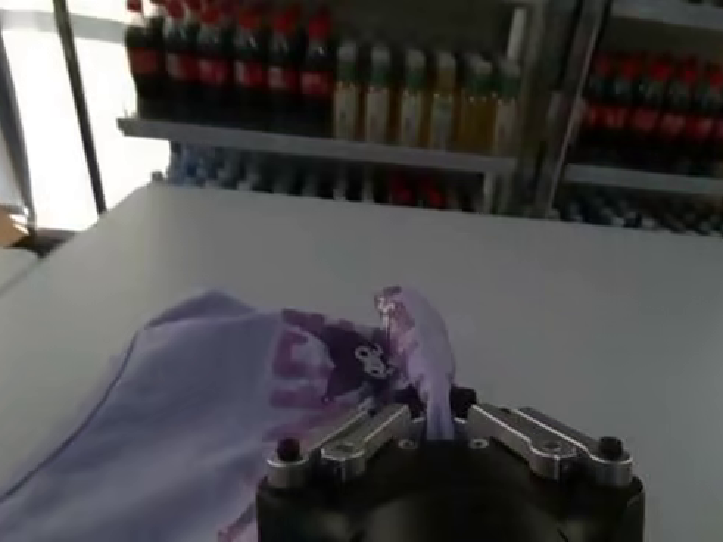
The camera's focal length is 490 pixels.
What's the camera depth reading for the spot at (x=236, y=348)?

291 mm

How far into the scene is the spot at (x=212, y=136), counting from the camera?

1109 mm

Please tell me the depth of the spot at (x=582, y=190) as seen from the camera.

1351 mm

What's the camera depth reading for the spot at (x=69, y=67)?

981 mm

the depth at the spot at (x=588, y=417)?

328 mm

I want to know how far the spot at (x=190, y=109) is from the camera.

1115 mm

